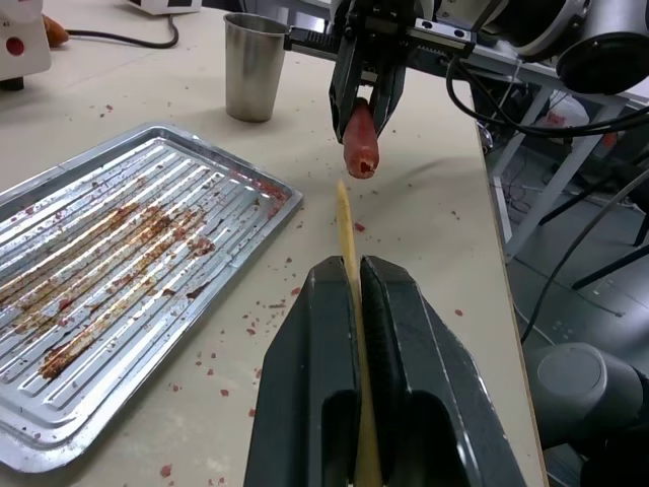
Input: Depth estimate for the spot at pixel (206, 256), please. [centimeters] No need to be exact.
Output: 23 centimeters.
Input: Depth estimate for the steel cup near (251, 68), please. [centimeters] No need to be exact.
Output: 36 centimeters.
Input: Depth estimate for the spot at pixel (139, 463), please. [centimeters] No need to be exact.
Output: 15 centimeters.
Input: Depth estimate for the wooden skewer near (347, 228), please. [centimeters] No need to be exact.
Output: 14 centimeters.
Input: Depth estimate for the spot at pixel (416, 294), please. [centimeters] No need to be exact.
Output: 8 centimeters.
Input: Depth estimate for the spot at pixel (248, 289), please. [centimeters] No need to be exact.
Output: 22 centimeters.
